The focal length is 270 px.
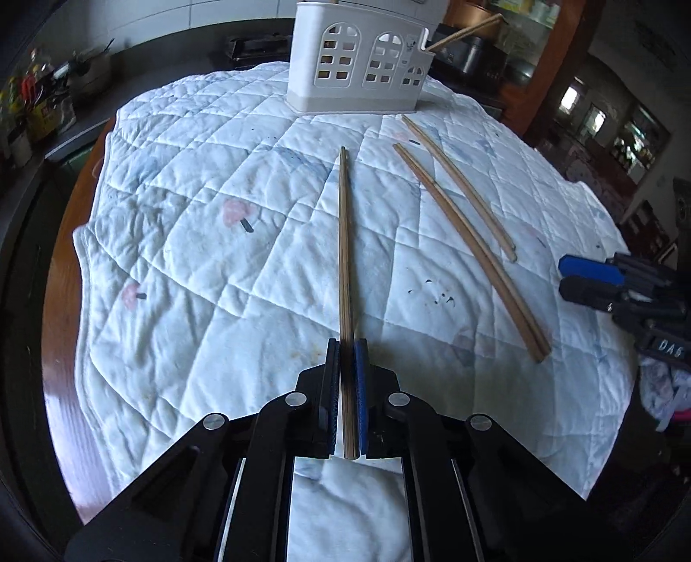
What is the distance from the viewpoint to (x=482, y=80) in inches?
29.31

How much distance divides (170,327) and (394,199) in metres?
0.181

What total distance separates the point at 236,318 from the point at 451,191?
0.706 feet

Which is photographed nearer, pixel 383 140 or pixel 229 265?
pixel 229 265

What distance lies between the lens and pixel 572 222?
28.1cm

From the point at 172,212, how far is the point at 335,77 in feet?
0.749

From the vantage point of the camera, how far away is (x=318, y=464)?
101mm

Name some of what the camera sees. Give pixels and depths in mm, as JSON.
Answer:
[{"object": "quilt", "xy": [194, 260], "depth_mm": 145}]

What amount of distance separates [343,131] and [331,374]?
253 millimetres

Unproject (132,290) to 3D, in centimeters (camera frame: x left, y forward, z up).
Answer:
(13.4, 12.5, -0.7)

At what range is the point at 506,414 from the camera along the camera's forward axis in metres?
0.125

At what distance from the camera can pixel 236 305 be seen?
0.136m

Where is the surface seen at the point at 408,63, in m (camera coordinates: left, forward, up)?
(-0.077, 0.254, 0.279)

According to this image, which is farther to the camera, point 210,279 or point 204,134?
point 204,134

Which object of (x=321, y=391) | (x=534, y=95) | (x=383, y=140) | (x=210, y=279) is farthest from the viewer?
(x=534, y=95)

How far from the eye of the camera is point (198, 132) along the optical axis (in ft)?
0.735

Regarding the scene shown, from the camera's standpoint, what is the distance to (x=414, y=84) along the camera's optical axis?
0.963 feet

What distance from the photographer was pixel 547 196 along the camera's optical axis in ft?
0.973
